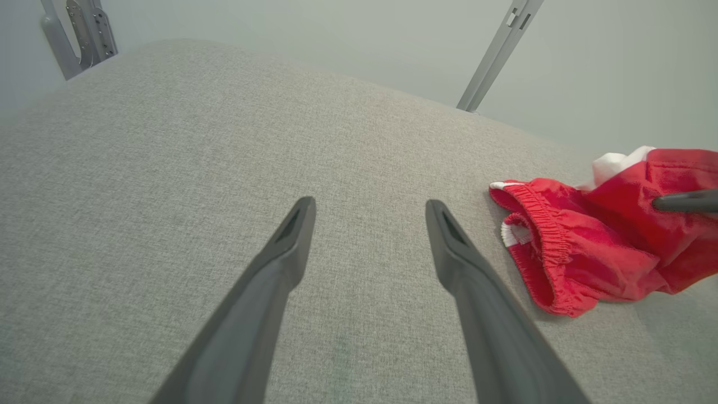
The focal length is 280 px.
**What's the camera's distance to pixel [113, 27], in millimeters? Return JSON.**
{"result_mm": 643}

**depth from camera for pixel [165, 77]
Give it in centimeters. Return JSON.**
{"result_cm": 29.7}

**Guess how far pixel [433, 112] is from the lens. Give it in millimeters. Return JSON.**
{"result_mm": 394}

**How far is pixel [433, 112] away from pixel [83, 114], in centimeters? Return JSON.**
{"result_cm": 39.4}

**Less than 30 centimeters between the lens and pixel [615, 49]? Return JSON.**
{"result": false}

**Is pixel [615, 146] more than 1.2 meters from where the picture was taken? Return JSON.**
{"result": false}

